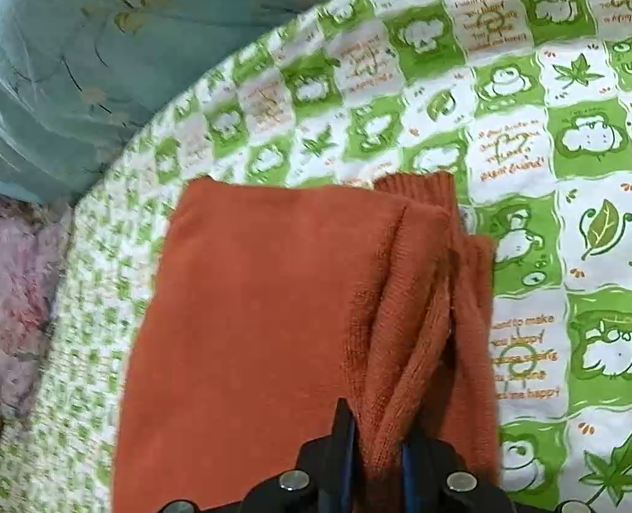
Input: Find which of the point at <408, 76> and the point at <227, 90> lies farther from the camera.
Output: the point at <227, 90>
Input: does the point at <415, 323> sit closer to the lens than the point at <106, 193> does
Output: yes
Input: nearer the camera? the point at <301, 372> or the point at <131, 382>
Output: the point at <301, 372>
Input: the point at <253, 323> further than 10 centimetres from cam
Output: yes
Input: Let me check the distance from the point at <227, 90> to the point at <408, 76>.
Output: 13.9 centimetres
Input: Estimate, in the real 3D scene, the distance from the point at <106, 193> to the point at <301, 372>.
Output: 40.4 centimetres
